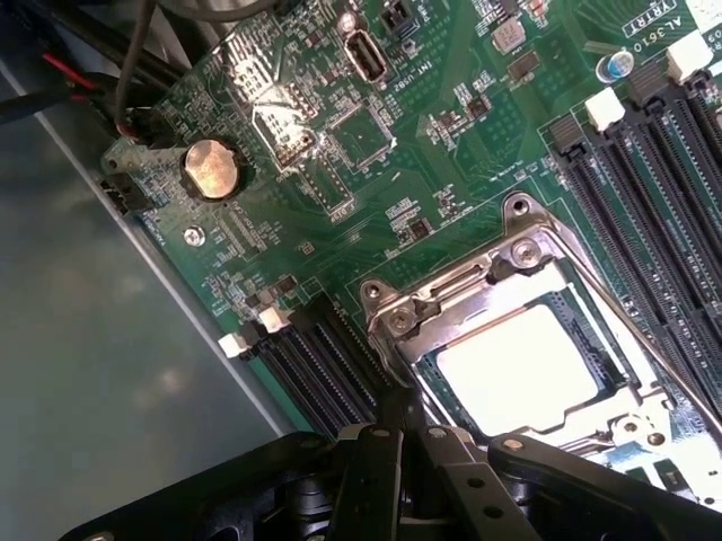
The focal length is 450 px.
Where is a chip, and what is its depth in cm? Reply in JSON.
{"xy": [518, 365], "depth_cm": 14.5}
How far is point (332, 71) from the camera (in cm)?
13.6
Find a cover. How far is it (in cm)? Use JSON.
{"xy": [474, 283], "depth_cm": 14.1}
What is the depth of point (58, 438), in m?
0.111
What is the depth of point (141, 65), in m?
0.156
